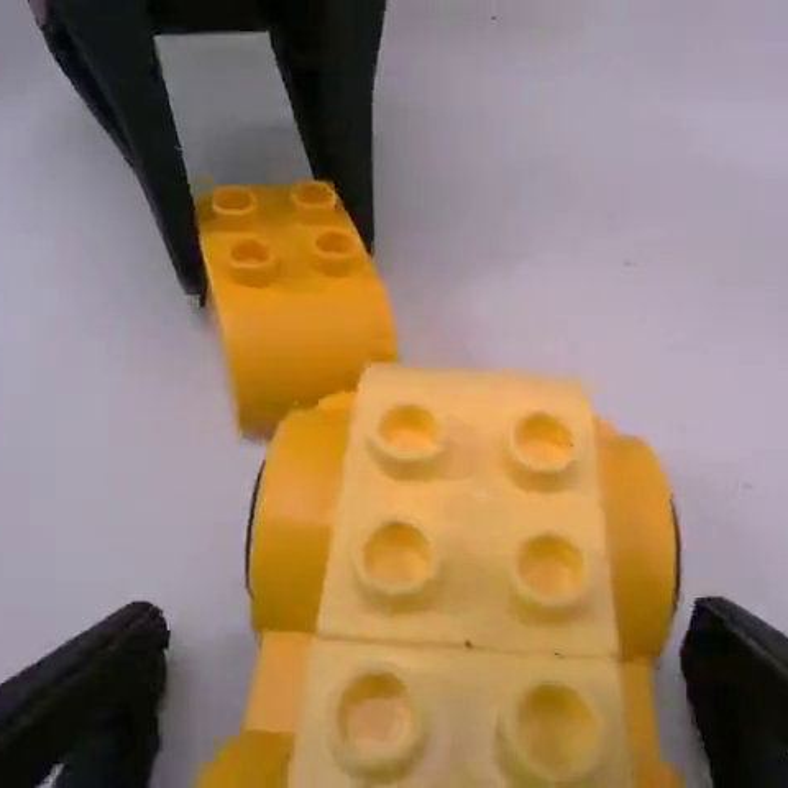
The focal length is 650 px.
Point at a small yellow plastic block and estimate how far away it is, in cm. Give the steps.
Pixel: (301, 311)
Edge pixels: (216, 315), (377, 278)
Span in pixels = sqrt((377 - 216)^2 + (315 - 278)^2) = 165 px
True span: about 3.2 cm
Distance = focal length * true span / span in pixels = 650 * 3.2 / 165 = 12.6 cm
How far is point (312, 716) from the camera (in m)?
0.059
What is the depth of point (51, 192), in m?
0.171
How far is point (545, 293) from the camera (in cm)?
15.4
